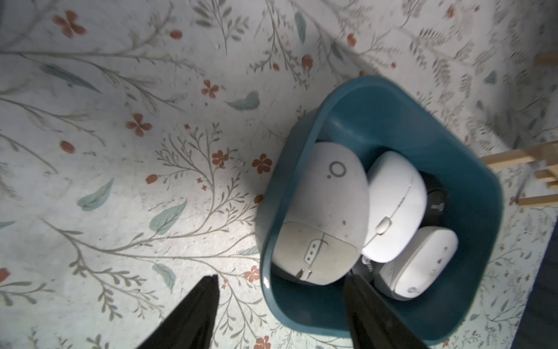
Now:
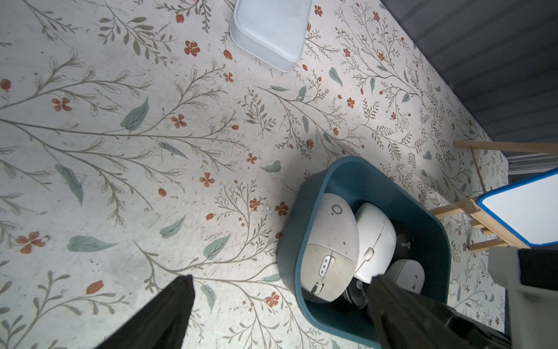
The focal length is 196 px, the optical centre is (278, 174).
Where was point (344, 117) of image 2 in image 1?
[368, 14]
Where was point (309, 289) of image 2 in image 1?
[294, 273]
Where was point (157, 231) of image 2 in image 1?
[72, 202]
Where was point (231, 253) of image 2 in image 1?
[191, 225]
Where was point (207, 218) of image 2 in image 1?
[147, 181]
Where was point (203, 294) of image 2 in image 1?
[158, 274]
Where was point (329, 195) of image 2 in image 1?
[326, 145]
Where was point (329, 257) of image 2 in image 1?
[318, 242]
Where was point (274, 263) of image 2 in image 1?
[252, 233]
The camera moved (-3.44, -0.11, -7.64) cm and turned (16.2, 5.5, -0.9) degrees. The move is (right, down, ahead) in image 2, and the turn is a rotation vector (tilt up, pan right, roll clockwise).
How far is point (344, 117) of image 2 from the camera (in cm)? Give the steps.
Same point in image 1: (368, 14)
Lens distortion: small, but non-square pixels can throw off triangulation
Estimated depth ~ 30.6 cm
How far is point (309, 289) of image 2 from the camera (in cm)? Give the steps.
Same point in image 1: (294, 273)
Lens distortion: small, but non-square pixels can throw off triangulation
Estimated depth ~ 19.8 cm
